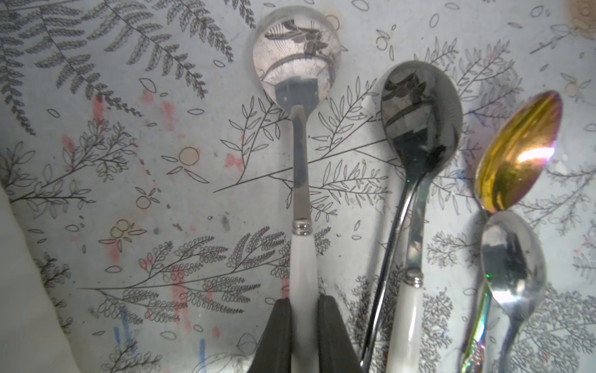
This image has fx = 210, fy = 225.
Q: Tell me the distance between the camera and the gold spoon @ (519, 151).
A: Around 92 mm.
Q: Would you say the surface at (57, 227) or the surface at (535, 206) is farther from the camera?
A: The farther one is the surface at (535, 206).
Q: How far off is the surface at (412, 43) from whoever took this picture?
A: 103 mm, roughly.
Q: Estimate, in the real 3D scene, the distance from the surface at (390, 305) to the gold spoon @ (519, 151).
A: Straight line: 88 mm.
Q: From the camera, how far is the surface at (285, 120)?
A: About 98 mm from the camera.
